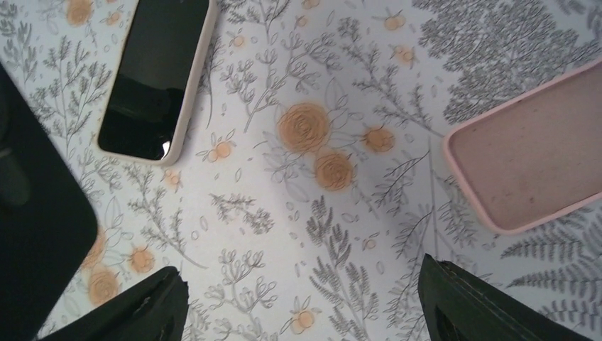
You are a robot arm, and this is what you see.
The gap from the gripper tips to the beige case at (168, 160) is around 18.2 cm.
Moving straight along its axis, the tool tip reaches the level of the phone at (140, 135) after 15.7 cm.
With respect to the fingers, the phone is located on the left.
I need to move sideways to line up with the pink case at (523, 152), and the move is 13.9 cm right.
The pink case at (523, 152) is at a depth of 19.6 cm.
